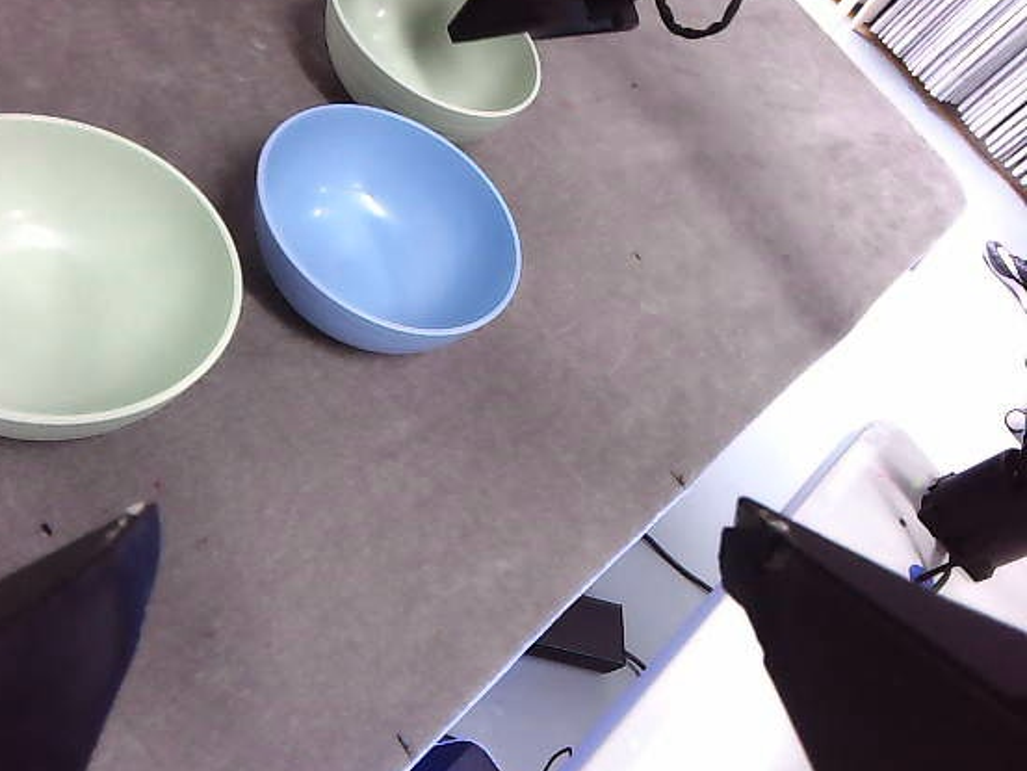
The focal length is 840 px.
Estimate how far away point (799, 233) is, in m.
0.679
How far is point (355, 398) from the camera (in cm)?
40.8
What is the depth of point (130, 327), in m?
0.363
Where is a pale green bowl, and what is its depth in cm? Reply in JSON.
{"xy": [392, 0], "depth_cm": 54.6}
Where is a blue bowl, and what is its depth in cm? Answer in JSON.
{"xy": [385, 233], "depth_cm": 46.0}
